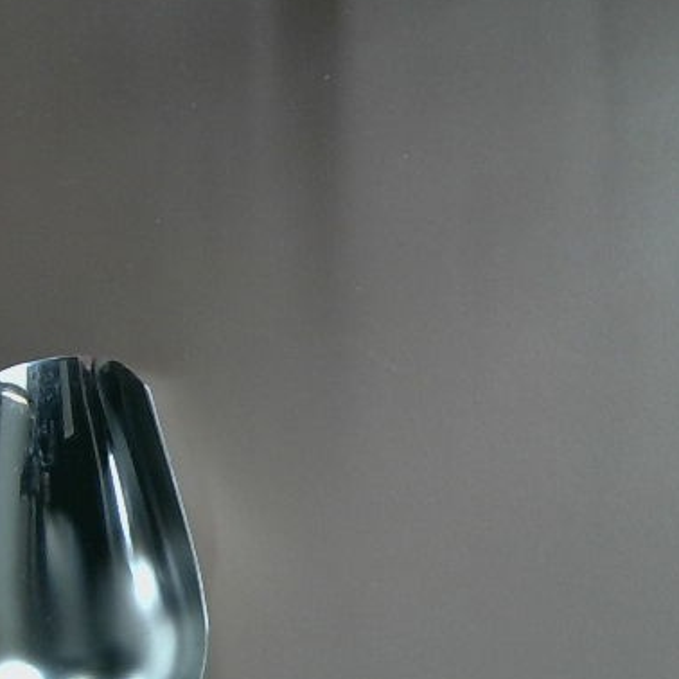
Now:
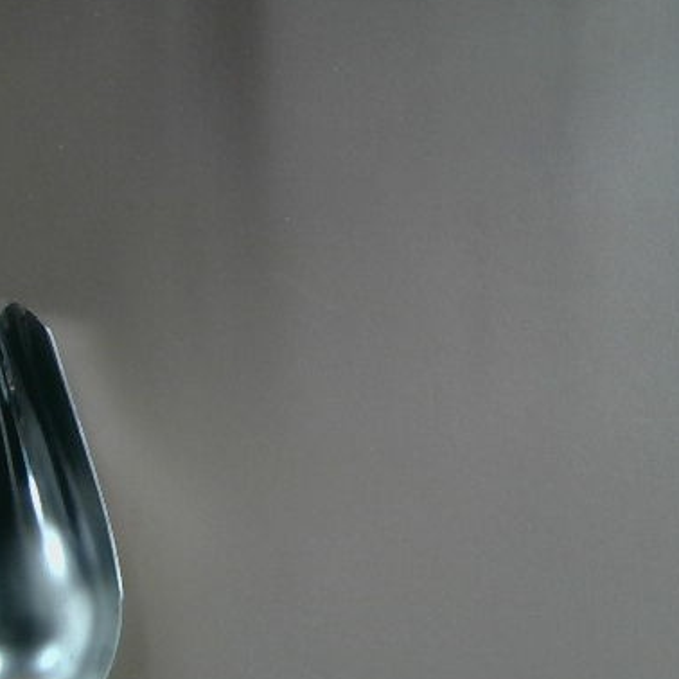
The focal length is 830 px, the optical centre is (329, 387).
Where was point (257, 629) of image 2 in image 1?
[321, 665]
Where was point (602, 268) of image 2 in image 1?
[645, 338]
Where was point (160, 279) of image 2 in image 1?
[243, 340]
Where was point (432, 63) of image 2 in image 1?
[492, 152]
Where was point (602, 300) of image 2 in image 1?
[645, 367]
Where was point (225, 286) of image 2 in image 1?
[301, 348]
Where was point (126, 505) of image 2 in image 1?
[204, 546]
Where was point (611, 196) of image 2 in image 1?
[654, 273]
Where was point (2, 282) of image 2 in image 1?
[102, 341]
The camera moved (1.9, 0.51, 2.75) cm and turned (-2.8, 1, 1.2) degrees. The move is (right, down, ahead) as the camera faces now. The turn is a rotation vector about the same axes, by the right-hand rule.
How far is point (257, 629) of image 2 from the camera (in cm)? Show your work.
Match in image 1: (321, 665)
Lens distortion: small
With the camera's turn undone = (321, 665) rotated by (2.8, -1, -1.2) degrees = (312, 621)
Shift in x = 312 - 257 = 55 px
Pixels from centre = 312 - 329 = -17 px
Depth = (focal length * move right - pixels from centre * move ahead) / shift = (830 * 1.9 - (-17) * 2.75) / 55 = (1577 - (-46.75)) / 55 = 1623.75 / 55 = 29.5 cm
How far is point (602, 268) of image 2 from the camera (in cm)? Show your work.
Match in image 1: (645, 338)
Lens distortion: small
With the camera's turn undone = (645, 338) rotated by (2.8, -1, -1.2) degrees = (628, 291)
Shift in x = 628 - 602 = 26 px
Pixels from centre = 628 - 329 = 299 px
Depth = (focal length * move right - pixels from centre * move ahead) / shift = (830 * 1.9 - 299 * 2.75) / 26 = (1577 - 822.25) / 26 = 754.75 / 26 = 29.0 cm
